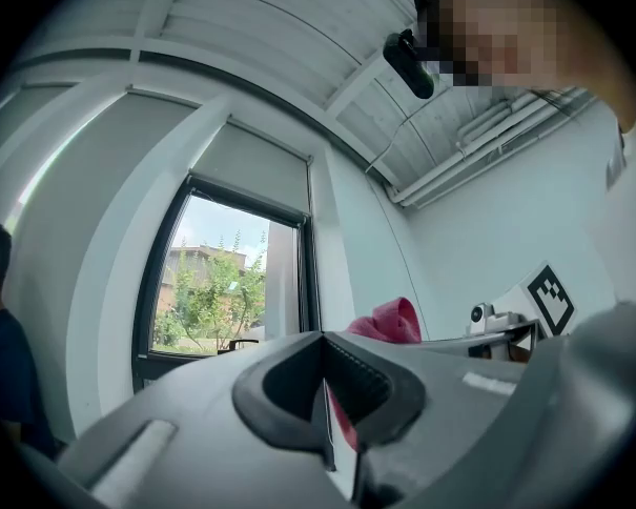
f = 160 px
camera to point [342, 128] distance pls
Around 115.9 centimeters.
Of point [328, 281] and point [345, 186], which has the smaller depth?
Point [328, 281].
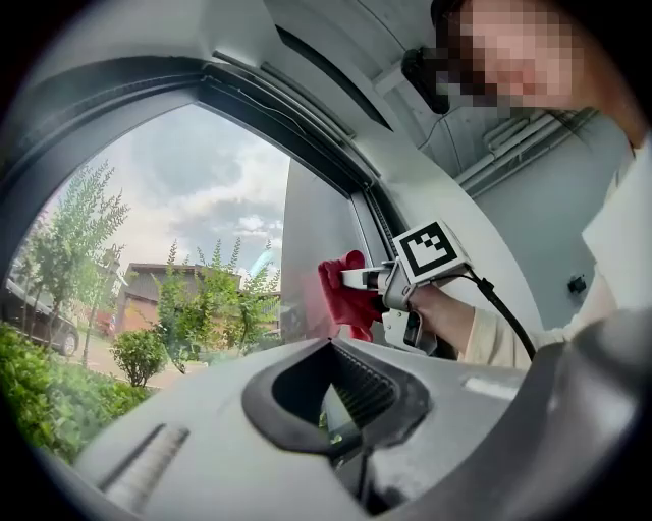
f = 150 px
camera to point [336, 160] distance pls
Around 46.3 centimeters.
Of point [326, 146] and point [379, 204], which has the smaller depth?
Point [326, 146].
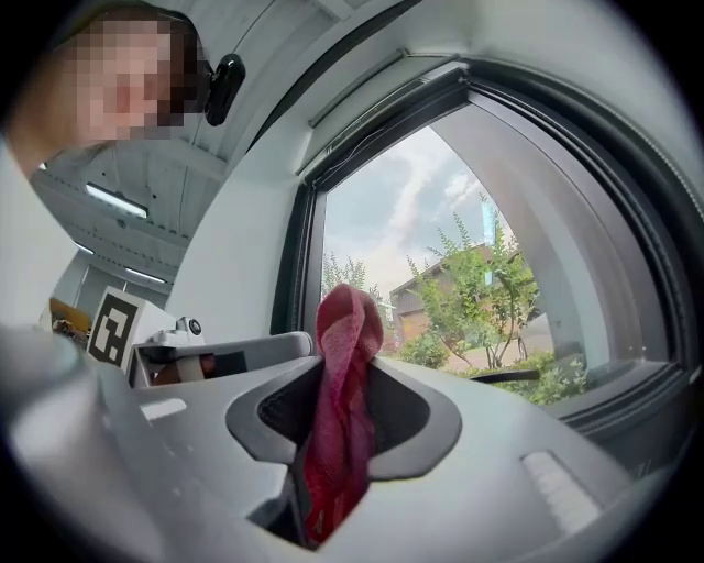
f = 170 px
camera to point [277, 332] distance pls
Around 38.5 centimeters.
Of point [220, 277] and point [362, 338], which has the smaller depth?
Point [362, 338].
